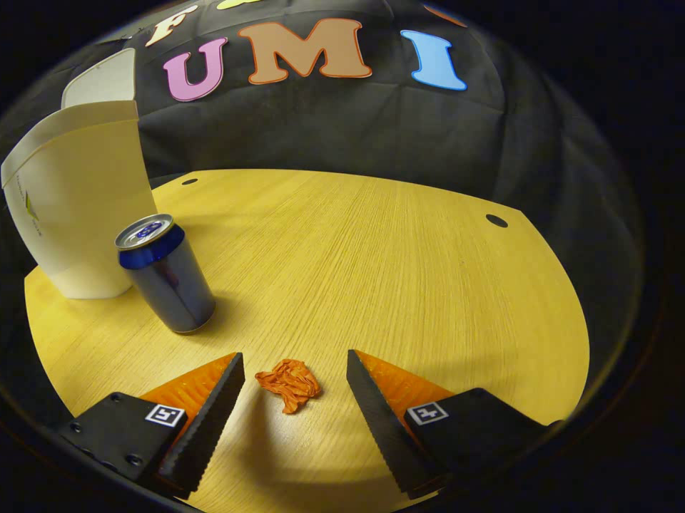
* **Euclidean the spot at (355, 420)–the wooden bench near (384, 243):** 25 centimeters
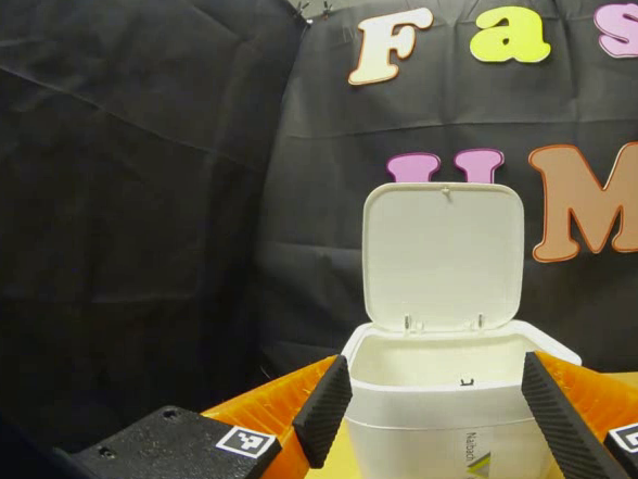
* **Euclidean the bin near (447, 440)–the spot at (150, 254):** 65 centimeters
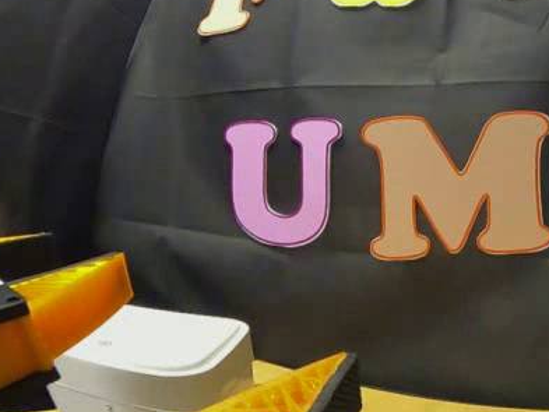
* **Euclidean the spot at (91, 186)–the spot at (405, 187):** 92 centimeters
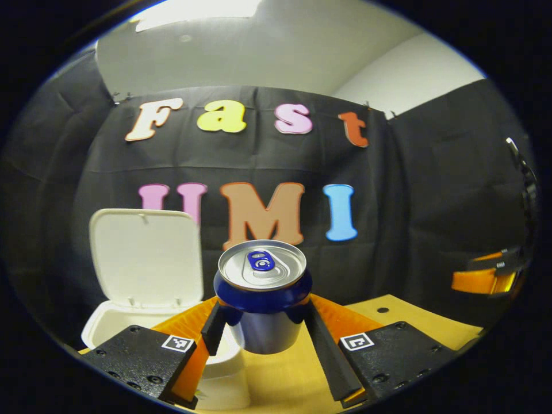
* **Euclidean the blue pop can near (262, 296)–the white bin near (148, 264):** 24 centimeters
